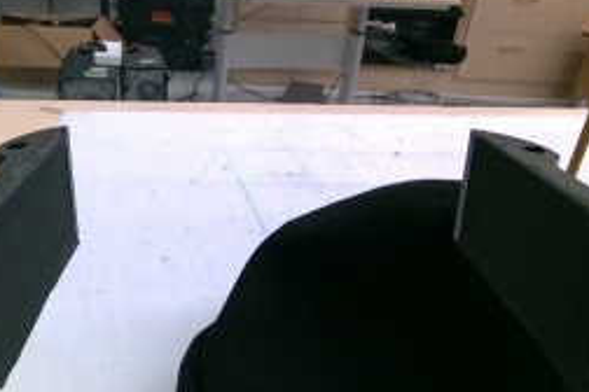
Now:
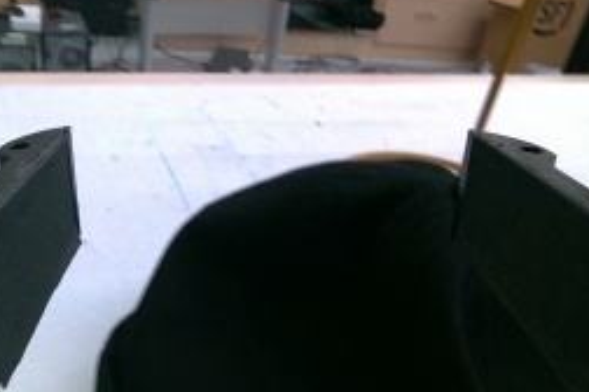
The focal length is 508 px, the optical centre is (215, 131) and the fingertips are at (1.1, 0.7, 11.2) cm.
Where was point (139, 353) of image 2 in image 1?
[218, 364]
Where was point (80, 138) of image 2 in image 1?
[159, 161]
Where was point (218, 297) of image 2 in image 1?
[299, 313]
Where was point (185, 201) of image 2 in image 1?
[262, 225]
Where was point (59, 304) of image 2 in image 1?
[140, 316]
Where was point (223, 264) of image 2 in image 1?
[304, 280]
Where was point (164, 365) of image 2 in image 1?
[245, 378]
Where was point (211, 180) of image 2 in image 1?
[288, 206]
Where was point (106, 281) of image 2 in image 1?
[185, 297]
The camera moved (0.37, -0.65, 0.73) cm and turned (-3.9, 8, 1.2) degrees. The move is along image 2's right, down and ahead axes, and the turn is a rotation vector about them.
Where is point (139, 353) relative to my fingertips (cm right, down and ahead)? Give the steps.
In image 1: (218, 364)
Lens distortion: small
Corrected for the turn = (218, 364) rotated by (3.9, -8, -1.2) degrees = (152, 326)
Parallax in y = 326 - 353 = -27 px
Pixels from centre = 326 - 131 = 195 px
Depth = (focal length * move down - pixels from centre * move ahead) / parallax = (508 * (-0.65) - 195 * 0.73) / (-27) = (-330.2 - 142.35) / (-27) = -472.55 / (-27) = 17.5 cm
Right of the camera = (x - centre x) * depth / focal length = (139 - 215) * 17.5 / 508 = -2.6 cm
Down from the camera = (y - centre y) * depth / focal length = (353 - 131) * 17.5 / 508 = 7.6 cm
From the fingertips = (right, down, depth) - fingertips = (-2.6, 7.6, 17.5) - (1.1, 0.7, 11.2) = (-3.7, 6.9, 6.3) cm
Between the fingers? no
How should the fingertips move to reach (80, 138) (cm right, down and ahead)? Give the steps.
In image 1: (159, 161)
Lens distortion: small
Corrected for the turn = (159, 161) rotated by (3.9, -8, -1.2) degrees = (86, 129)
Parallax in y = 129 - 138 = -9 px, too small to triangulate
Depth by eye ≈ 36.0 cm
Right of the camera = (x - centre x) * depth / focal length = (80 - 215) * 36.0 / 508 = -9.6 cm
Down from the camera = (y - centre y) * depth / focal length = (138 - 131) * 36.0 / 508 = 0.5 cm
From the fingertips = (right, down, depth) - fingertips = (-9.6, 0.5, 36.0) - (1.1, 0.7, 11.2) = (-10.7, -0.2, 24.8) cm
Between the fingers? no
